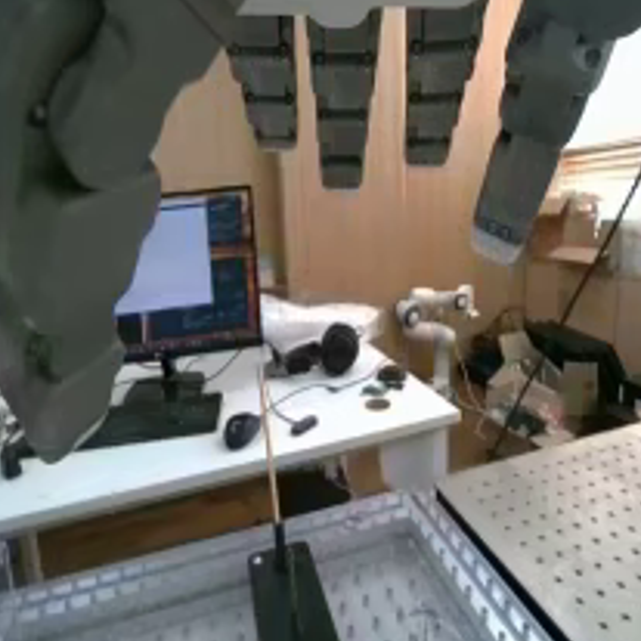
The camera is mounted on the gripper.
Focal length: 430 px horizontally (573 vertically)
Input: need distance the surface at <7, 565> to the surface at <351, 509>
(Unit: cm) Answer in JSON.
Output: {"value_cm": 37.7}
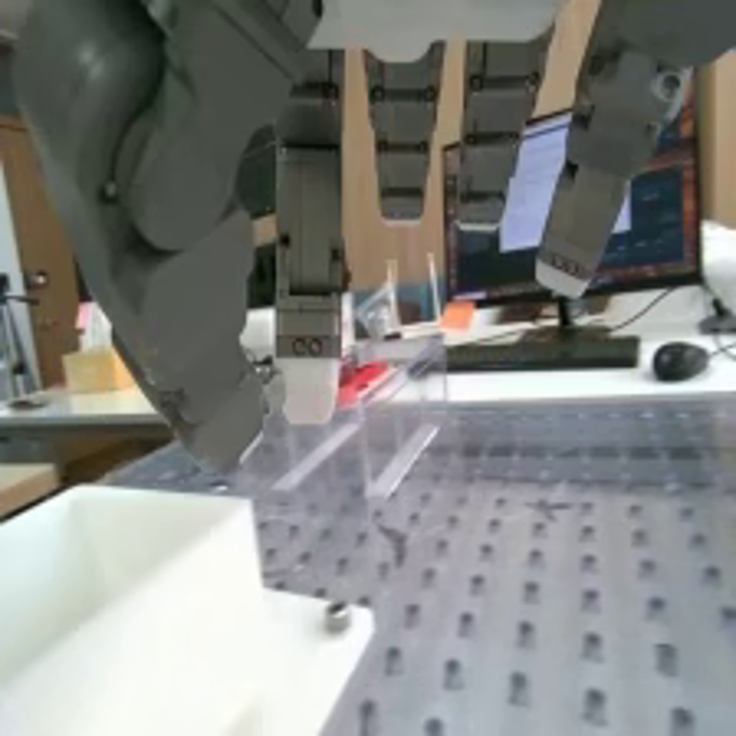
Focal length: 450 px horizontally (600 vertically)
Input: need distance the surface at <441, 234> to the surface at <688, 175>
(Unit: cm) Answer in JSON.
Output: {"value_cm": 195.4}
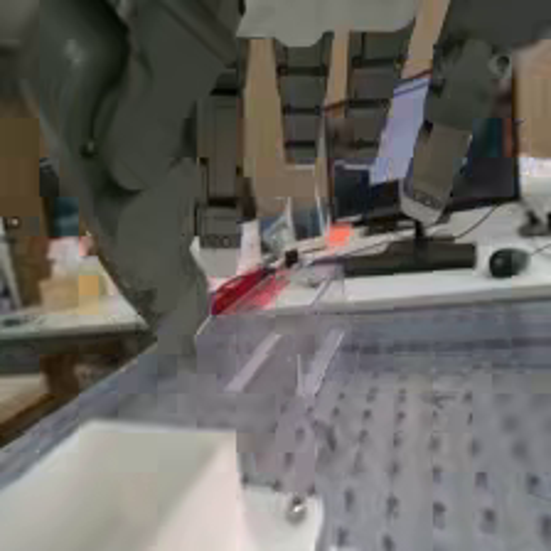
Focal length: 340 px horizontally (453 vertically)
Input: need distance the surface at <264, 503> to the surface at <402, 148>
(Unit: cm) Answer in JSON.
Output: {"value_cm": 99.3}
